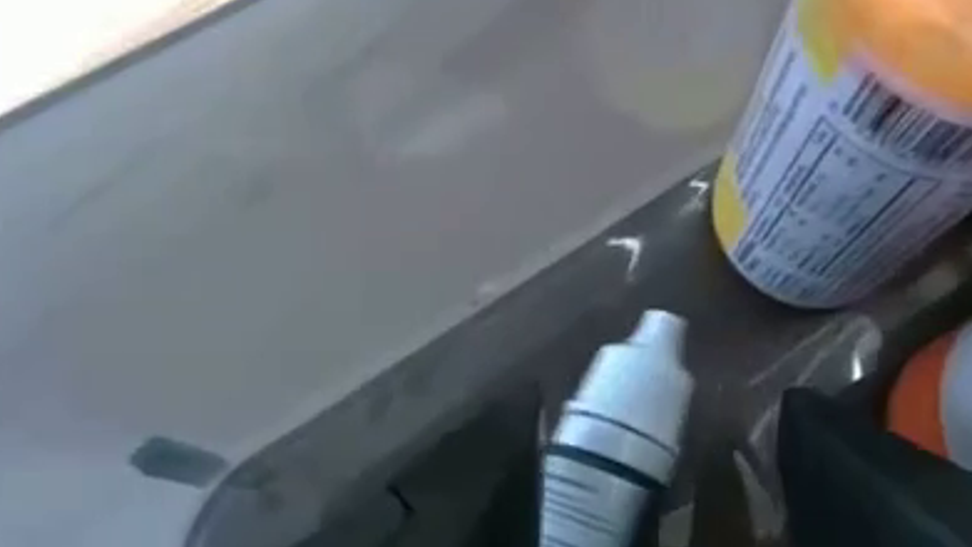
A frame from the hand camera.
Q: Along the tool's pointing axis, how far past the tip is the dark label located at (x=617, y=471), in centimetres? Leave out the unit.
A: 0.6
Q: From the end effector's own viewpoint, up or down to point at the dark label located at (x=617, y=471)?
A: down
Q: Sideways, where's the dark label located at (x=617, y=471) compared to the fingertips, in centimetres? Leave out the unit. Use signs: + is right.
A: -0.8
